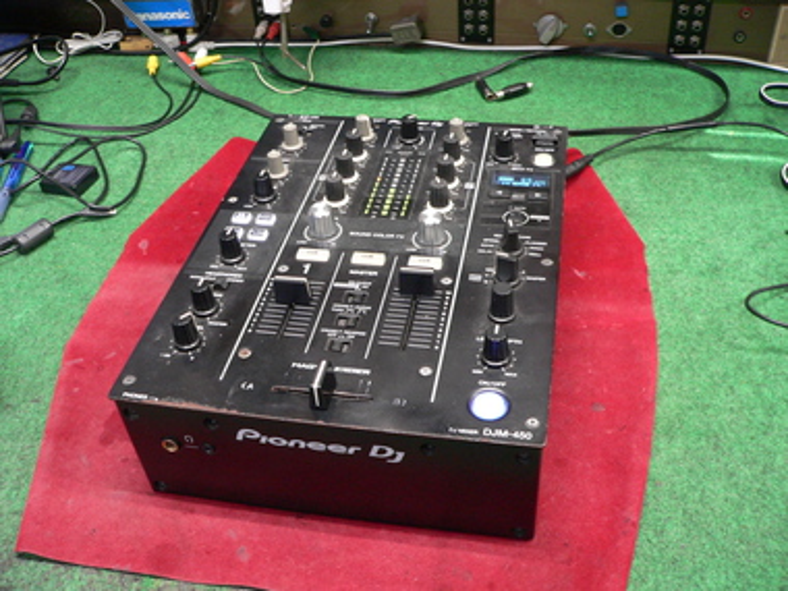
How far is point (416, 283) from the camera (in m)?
0.474
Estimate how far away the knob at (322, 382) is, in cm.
42.2
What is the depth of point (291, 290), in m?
0.475
